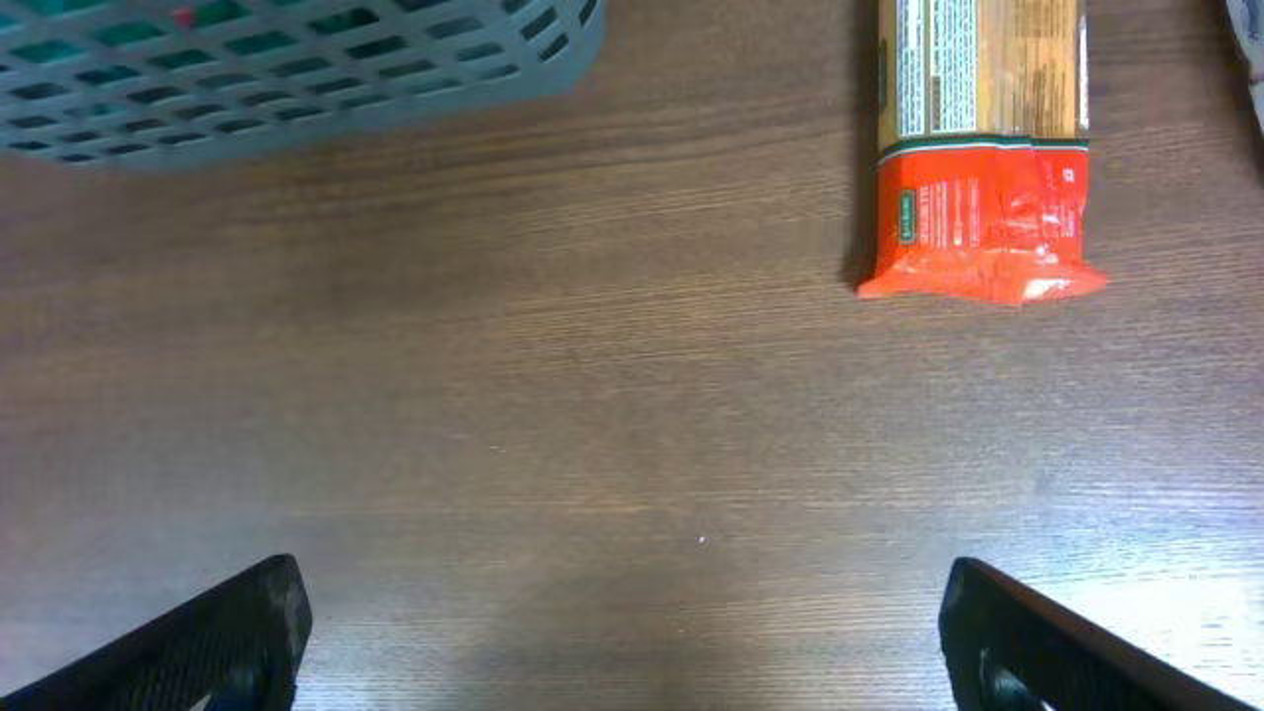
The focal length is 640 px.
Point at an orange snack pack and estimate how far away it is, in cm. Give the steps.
Pixel: (984, 58)
Opposite edges: (881, 153), (1087, 153)
Size in the image = 1087 - 881 = 206 px
True size ≈ 8.5 cm
Depth = focal length · true size / size in the image = 640 · 8.5 / 206 = 26.4 cm
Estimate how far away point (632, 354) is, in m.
0.34
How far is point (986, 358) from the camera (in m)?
0.30
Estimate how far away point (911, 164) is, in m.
0.28
